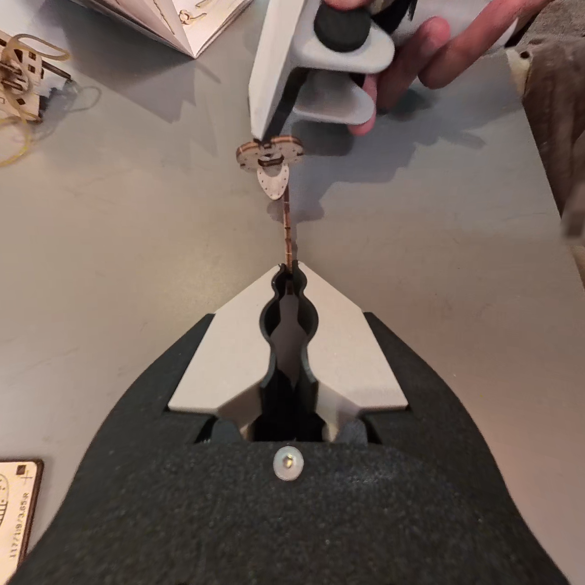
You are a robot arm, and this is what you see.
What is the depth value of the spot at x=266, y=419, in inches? 5.2 in
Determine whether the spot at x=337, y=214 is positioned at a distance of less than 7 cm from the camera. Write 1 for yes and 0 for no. 0
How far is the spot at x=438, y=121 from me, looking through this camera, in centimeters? 18.2 cm
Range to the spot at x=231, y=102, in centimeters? 18.8 cm
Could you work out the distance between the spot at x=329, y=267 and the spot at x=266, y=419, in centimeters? 9.5 cm
